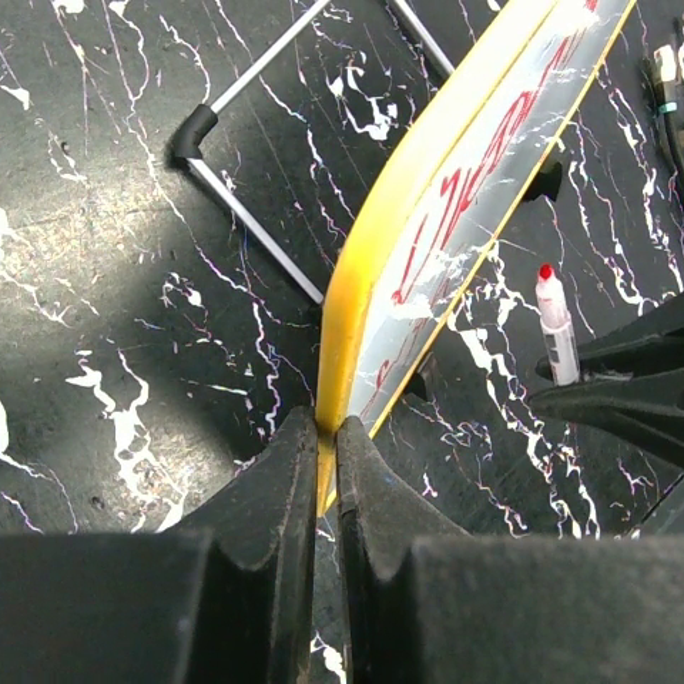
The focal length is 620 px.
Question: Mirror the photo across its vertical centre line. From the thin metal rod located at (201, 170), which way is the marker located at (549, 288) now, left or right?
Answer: Left.

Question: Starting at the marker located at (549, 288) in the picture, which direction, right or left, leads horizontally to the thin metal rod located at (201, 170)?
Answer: Left.

